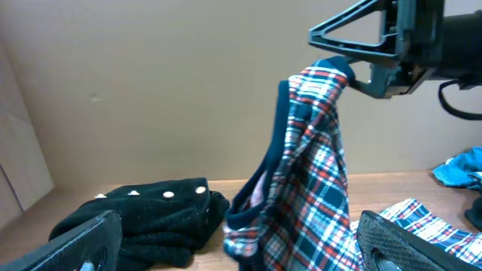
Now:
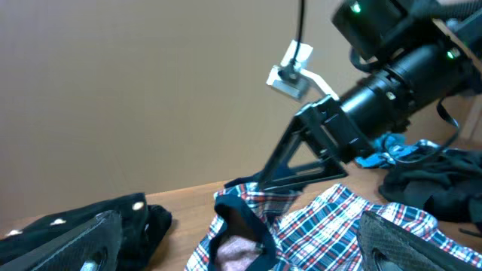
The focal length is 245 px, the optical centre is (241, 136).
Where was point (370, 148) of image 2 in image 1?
moved
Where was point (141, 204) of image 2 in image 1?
[204, 189]
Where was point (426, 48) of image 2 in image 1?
moved
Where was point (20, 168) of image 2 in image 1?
[108, 142]
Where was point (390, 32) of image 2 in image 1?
moved
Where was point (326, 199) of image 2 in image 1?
[396, 214]
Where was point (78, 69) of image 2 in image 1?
[161, 58]
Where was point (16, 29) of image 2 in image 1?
[118, 22]
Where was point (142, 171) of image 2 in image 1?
[206, 157]
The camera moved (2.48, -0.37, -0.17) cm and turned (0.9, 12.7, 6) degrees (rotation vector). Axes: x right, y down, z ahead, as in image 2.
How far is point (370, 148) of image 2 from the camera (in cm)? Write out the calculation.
Match in image 1: it moved, so can't triangulate
Depth ≈ 20.2 cm
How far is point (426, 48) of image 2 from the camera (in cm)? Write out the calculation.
Match in image 1: it moved, so can't triangulate
Depth ≈ 21.0 cm
